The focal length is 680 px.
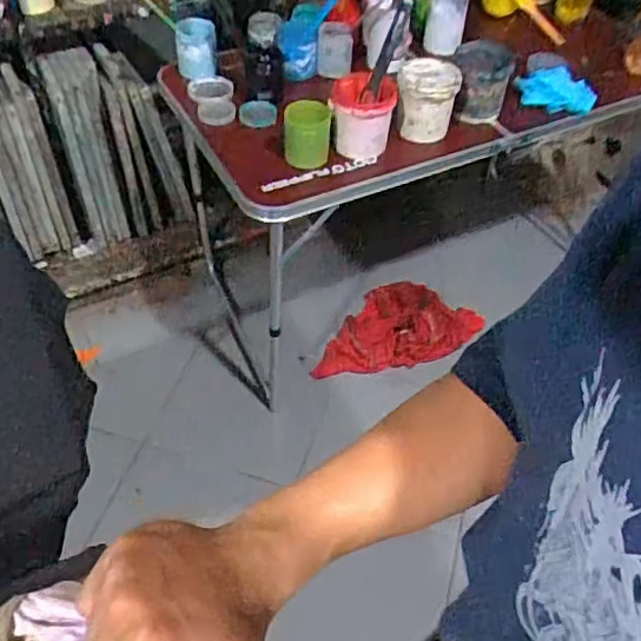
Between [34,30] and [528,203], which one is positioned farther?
[528,203]

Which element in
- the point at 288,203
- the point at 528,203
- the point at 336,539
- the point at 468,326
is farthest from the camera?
the point at 528,203

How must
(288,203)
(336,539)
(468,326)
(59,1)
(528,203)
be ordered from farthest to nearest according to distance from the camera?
(528,203) → (468,326) → (59,1) → (288,203) → (336,539)

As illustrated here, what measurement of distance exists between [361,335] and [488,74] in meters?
0.73

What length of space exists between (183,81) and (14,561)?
1176 mm

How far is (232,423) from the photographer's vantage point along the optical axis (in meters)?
1.68

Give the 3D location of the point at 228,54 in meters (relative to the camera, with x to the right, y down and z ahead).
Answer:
(-0.207, -0.596, 1.527)

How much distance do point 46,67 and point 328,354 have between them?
957 mm

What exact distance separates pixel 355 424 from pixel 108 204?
89.4 centimetres

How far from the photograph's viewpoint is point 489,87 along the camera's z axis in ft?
4.62

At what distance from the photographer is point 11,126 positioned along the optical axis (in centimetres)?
159.2

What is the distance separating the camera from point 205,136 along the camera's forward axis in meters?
1.38

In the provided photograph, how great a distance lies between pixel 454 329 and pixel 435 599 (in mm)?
750

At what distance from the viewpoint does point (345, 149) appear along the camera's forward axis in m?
1.36

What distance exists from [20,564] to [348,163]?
0.98 meters

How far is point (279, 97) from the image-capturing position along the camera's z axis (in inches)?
59.22

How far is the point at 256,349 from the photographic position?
71.35 inches

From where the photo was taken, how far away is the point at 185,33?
145.6 cm

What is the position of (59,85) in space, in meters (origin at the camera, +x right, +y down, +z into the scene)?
(-0.601, -0.541, 1.567)

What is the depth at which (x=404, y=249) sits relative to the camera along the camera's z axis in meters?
1.97

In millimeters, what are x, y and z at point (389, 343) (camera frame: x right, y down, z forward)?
(185, 62, 1832)

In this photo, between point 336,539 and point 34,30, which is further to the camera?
point 34,30
